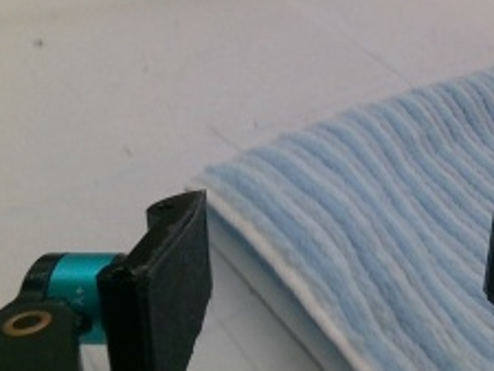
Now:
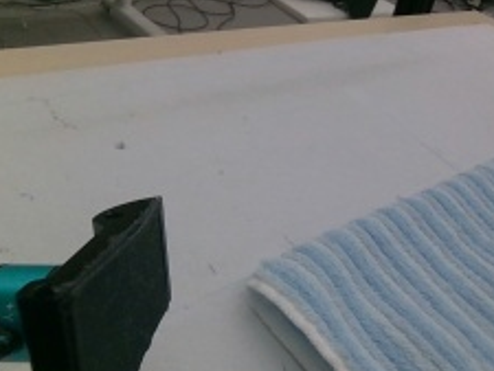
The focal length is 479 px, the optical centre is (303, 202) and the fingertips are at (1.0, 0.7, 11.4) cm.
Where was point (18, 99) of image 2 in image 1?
out of view
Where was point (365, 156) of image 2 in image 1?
[306, 61]
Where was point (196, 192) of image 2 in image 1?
[117, 84]
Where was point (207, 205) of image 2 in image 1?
[129, 97]
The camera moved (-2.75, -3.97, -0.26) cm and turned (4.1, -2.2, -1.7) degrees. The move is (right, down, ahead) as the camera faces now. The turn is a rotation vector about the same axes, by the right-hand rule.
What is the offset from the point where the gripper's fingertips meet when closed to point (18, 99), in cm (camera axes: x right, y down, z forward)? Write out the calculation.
In image 1: out of view, so can't triangulate
Depth by eye ≈ 28.3 cm
Right of the camera ≈ -17.0 cm
Down from the camera ≈ -6.1 cm
From the fingertips = (right, down, depth) - fingertips = (-17.0, -6.1, 28.3) - (1.0, 0.7, 11.4) = (-18.0, -6.8, 16.9) cm
Would the fingertips close on that exact spot? no
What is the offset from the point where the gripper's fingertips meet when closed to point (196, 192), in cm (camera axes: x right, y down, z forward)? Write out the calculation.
In image 1: (117, 84)
Lens distortion: small
Corrected for the turn = (117, 84) rotated by (-4.1, 2.2, 1.7) degrees = (143, 116)
Shift in y = 116 - 192 = -76 px
Pixels from centre = 116 - 202 = -86 px
Depth = (focal length × move down - pixels from centre × move ahead) / shift = (479 × (-3.97) - (-86) × (-0.26)) / (-76) = (-1901.63 - 22.36) / (-76) = -1923.99 / (-76) = 25.3 cm
Right of the camera = (x - centre x) × depth / focal length = (196 - 303) × 25.3 / 479 = -5.7 cm
Down from the camera = (y - centre y) × depth / focal length = (192 - 202) × 25.3 / 479 = -0.5 cm
From the fingertips = (right, down, depth) - fingertips = (-5.7, -0.5, 25.3) - (1.0, 0.7, 11.4) = (-6.7, -1.2, 13.9) cm
Would the fingertips close on that exact spot? no
